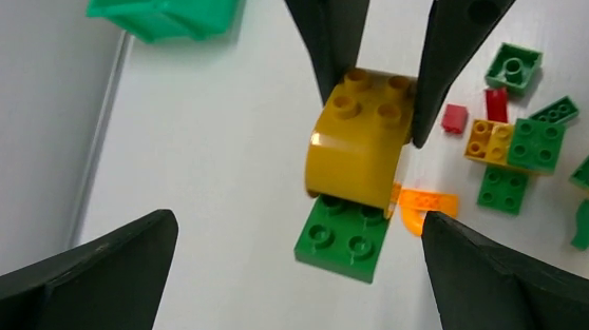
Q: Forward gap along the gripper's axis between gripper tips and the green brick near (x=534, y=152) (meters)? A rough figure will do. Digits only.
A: 0.10
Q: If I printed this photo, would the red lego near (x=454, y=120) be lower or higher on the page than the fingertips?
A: higher
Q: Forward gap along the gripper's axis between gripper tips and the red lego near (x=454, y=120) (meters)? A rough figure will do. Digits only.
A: 0.17
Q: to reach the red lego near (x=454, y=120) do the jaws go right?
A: yes
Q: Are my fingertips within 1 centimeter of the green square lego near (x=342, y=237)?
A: no
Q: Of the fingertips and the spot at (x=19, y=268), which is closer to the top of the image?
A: the fingertips
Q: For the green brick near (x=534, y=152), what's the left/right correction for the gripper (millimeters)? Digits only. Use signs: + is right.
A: 155
